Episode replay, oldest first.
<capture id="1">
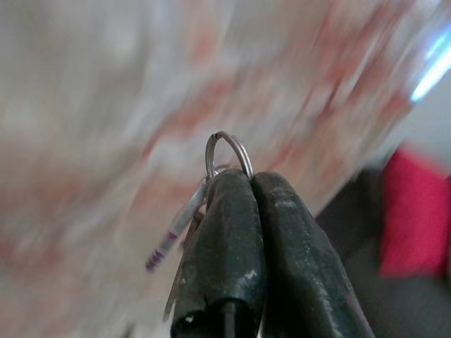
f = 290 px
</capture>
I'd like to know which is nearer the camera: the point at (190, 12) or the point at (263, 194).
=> point at (263, 194)
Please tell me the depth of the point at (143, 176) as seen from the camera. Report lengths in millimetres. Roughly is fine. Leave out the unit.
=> 290
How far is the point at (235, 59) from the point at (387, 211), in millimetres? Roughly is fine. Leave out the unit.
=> 783
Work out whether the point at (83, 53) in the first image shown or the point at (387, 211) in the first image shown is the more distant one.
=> point at (387, 211) in the first image shown
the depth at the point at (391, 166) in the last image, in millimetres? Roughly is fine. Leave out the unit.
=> 782
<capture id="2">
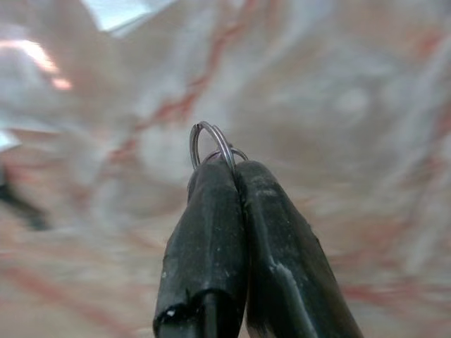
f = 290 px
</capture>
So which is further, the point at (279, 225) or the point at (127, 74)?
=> point at (127, 74)
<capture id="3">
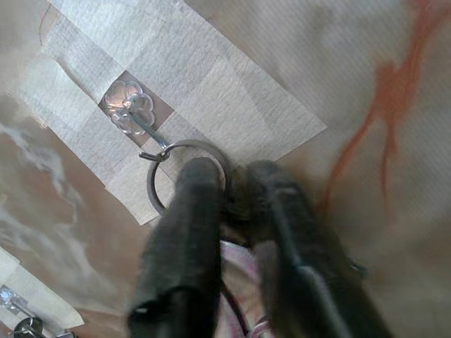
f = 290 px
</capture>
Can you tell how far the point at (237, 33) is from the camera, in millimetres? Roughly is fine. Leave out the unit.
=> 95
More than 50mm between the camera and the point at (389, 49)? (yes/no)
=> yes
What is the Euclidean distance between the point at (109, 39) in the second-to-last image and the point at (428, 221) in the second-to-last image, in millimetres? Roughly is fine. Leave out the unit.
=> 318
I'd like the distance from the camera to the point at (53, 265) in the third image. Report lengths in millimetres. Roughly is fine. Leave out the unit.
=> 193
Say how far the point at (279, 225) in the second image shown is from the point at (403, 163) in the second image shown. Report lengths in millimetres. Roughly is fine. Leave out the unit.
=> 227
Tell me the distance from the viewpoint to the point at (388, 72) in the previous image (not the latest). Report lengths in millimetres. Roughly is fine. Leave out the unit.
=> 204
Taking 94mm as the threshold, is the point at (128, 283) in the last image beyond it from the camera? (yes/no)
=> yes
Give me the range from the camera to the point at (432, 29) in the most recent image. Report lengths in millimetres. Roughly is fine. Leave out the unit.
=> 78
